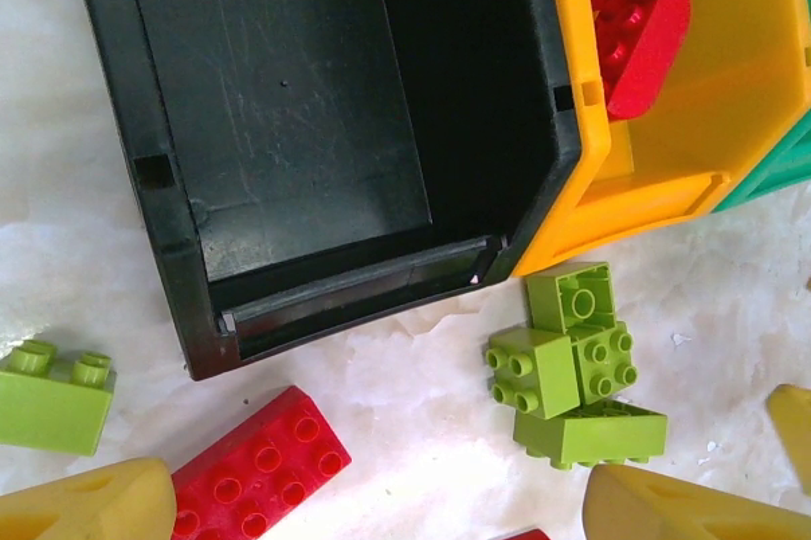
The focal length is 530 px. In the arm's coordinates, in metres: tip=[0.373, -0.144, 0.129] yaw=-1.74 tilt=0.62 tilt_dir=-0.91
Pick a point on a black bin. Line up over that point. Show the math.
Black bin: pixel (290, 104)
Going straight down, the gripper lands at: (246, 383)
Offset right in the image ≈ 0.015 m
Offset up in the image ≈ 0.104 m
Image right, in the arm's axes = (cos(yaw), sin(yaw)) = (cos(-1.74), sin(-1.74)) = (-0.168, -0.986)
Image up, in the arm's axes = (-sin(yaw), cos(yaw)) = (0.986, -0.168)
Move = offset right × image right + offset up × image up = 0.015 × (-0.168, -0.986) + 0.104 × (0.986, -0.168) = (0.100, -0.032) m
New position = tip + move = (0.373, -0.144) + (0.100, -0.032) = (0.473, -0.176) m
Distance to move = √(0.100² + (-0.032)²) = 0.105 m
Lined up before moving (within 0.02 m)? 0.105 ≥ 0.02, so no
